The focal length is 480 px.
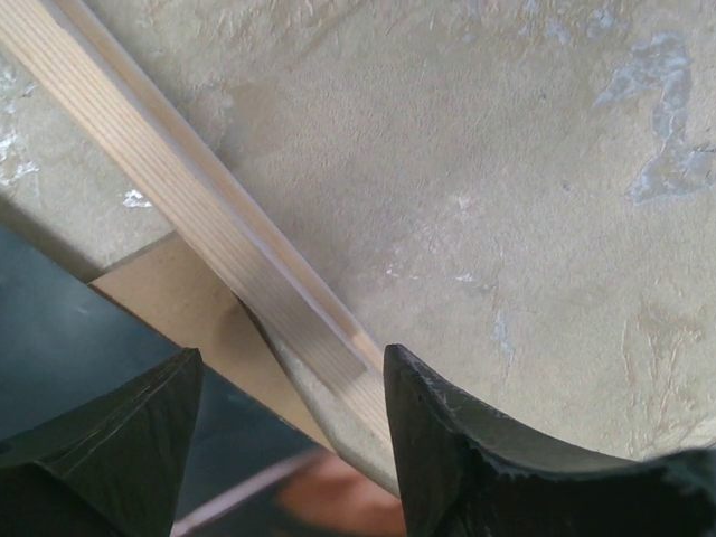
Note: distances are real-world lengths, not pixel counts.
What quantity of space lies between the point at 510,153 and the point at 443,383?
0.290 feet

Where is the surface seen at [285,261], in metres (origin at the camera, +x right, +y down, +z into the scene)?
(-0.024, -0.002, 0.158)

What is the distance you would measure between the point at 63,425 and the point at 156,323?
0.256 feet

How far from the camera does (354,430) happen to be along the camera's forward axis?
0.623ft

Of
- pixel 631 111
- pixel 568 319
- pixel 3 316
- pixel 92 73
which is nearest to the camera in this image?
pixel 92 73

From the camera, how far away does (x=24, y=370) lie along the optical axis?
0.499 ft

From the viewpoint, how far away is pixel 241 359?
0.17m

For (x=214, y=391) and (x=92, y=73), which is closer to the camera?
(x=92, y=73)

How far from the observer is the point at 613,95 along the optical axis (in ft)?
0.54

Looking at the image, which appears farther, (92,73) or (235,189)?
(235,189)

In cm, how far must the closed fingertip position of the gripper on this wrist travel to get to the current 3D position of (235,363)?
3.1

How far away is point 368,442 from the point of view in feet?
0.64

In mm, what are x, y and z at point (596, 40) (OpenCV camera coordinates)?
(74, -71, 156)

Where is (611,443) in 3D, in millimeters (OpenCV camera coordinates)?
(110, 77, 218)

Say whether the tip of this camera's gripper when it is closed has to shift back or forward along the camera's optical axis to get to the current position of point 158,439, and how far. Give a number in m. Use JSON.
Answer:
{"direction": "back", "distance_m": 0.049}

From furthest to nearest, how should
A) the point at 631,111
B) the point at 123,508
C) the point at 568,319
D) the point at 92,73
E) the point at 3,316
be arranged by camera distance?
the point at 568,319, the point at 631,111, the point at 3,316, the point at 92,73, the point at 123,508

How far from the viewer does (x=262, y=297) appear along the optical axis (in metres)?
0.14

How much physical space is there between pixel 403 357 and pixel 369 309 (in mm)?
46

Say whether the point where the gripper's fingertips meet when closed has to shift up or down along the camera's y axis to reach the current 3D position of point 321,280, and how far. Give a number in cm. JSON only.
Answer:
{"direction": "up", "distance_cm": 2.2}

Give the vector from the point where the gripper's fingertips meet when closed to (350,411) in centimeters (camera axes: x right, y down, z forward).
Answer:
(1.7, 2.7, 3.3)

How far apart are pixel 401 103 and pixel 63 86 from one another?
0.10m

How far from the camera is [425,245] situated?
0.17 meters

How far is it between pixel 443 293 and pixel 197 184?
95 mm

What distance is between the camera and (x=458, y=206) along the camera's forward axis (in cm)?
16.6

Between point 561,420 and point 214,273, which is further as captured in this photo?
point 561,420

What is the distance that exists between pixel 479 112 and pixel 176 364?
11.9 cm

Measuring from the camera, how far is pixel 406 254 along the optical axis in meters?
0.17
